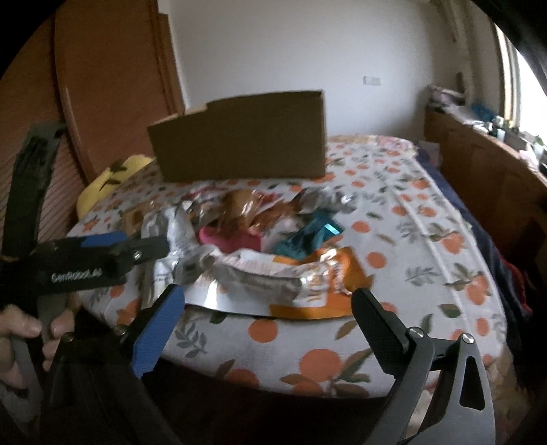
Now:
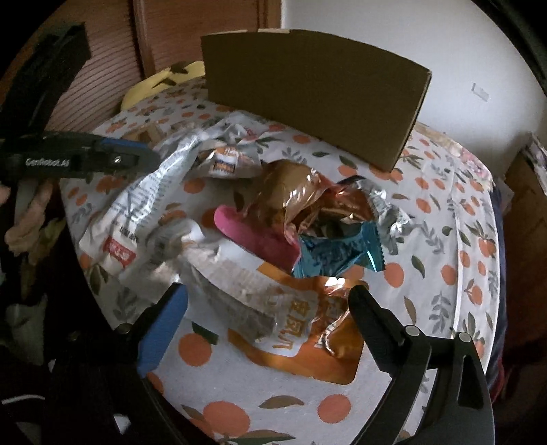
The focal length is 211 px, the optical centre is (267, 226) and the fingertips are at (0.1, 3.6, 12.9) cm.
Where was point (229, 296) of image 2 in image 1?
[263, 276]
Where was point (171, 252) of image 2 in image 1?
[203, 266]
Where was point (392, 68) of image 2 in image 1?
[294, 102]
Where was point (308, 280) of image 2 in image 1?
[309, 257]
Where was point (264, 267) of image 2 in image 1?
[277, 258]
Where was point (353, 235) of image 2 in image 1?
[311, 220]
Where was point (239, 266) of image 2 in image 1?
[259, 262]
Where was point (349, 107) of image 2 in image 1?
[278, 145]
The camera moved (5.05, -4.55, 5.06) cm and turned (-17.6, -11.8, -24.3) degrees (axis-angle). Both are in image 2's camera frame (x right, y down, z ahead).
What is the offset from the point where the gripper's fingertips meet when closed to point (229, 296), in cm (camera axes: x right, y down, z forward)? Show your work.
Match in image 1: (263, 276)
Lens distortion: small
Corrected for the turn = (263, 276) rotated by (17.6, 11.8, 24.3) degrees = (299, 215)
Parallax in y = 215 − 296 = -81 px
Pixels from centre = 215 − 226 = -11 px
Depth = (focal length × move down − pixels from centre × move ahead) ÷ parallax = (211 × (-4.55) − (-11) × 5.06) ÷ (-81) = (-960.05 − (-55.66)) ÷ (-81) = -904.39 ÷ (-81) = 11.2 cm
Right of the camera ≈ -2.1 cm
Down from the camera ≈ 3.9 cm
Offset = (right, down, depth) − fingertips = (-2.1, 3.9, 11.2) − (0.1, 3.6, 12.9) = (-2.2, 0.3, -1.7) cm
Between the fingers? maybe
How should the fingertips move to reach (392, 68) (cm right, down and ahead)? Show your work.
Match in image 1: (294, 102)
Lens distortion: too large to triangulate
Depth ≈ 11.8 cm
Right of the camera ≈ 10.8 cm
Down from the camera ≈ -13.7 cm
Offset = (right, down, depth) − fingertips = (10.8, -13.7, 11.8) − (0.1, 3.6, 12.9) = (10.7, -17.3, -1.1) cm
Between the fingers? no
